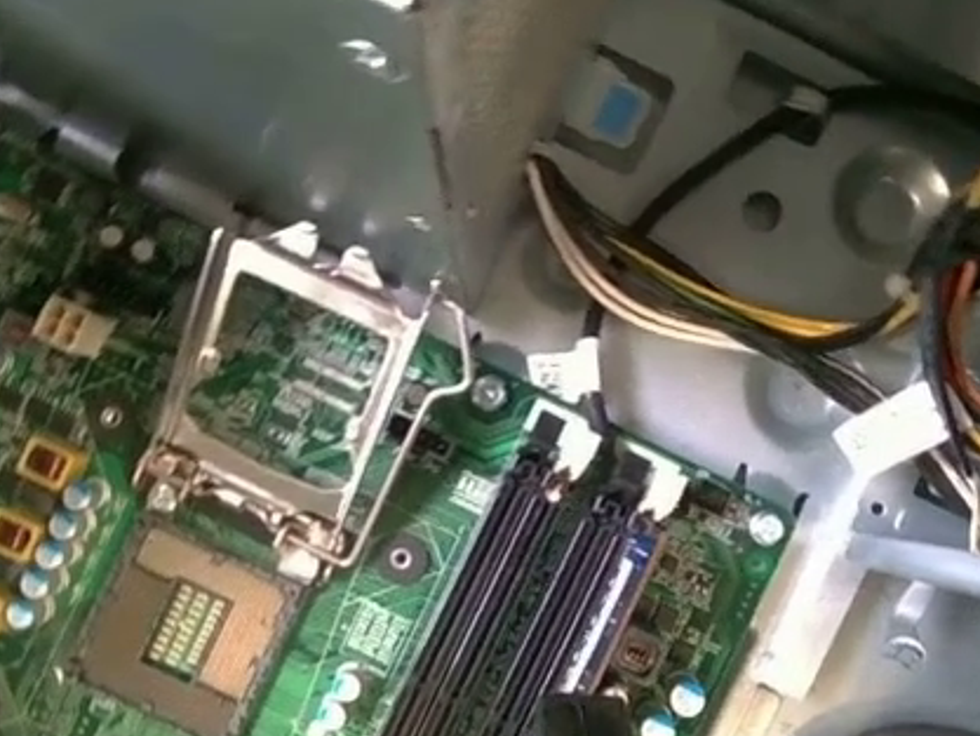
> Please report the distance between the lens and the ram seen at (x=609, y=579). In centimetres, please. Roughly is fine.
Roughly 21 centimetres from the viewpoint.
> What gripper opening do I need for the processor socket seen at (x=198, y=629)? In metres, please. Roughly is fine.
About 0.04 metres across.
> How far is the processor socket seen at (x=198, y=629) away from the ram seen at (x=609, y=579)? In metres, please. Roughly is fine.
I get 0.10 metres.
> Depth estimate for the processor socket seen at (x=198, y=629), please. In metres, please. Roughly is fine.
The processor socket seen at (x=198, y=629) sits about 0.22 metres away.
